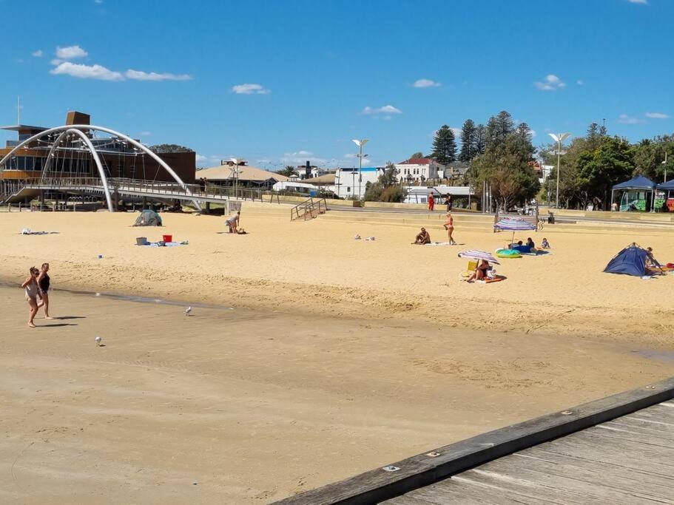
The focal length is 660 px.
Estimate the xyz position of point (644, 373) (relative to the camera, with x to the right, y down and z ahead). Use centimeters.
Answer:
(506, 199, 1080)

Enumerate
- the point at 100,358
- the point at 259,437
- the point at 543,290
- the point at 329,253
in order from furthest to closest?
the point at 329,253
the point at 543,290
the point at 100,358
the point at 259,437

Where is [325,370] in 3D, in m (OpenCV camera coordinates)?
(-0.19, 1.89, 10.47)

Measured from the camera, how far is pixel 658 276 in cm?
2005

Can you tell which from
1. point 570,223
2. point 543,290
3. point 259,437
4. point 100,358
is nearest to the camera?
point 259,437

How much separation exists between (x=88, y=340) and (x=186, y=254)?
13987 mm

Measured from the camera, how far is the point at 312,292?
19.0m

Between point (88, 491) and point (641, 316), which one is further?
point (641, 316)

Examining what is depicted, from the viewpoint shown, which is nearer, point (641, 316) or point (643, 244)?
point (641, 316)

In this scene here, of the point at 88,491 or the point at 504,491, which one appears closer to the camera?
the point at 504,491

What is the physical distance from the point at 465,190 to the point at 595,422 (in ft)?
239

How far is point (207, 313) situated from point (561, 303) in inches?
360

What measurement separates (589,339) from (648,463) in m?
10.3

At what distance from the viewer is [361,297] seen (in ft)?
60.2

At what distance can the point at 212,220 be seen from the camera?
43906mm

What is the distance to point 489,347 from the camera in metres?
12.5

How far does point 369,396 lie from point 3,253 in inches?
935

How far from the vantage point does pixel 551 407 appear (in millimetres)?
8492

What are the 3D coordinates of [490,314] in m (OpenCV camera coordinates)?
(3.78, 1.53, 16.11)

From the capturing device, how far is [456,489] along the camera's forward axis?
3654mm

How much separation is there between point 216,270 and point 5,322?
907 cm

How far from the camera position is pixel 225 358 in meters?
11.2

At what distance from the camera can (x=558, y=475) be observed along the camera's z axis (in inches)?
152
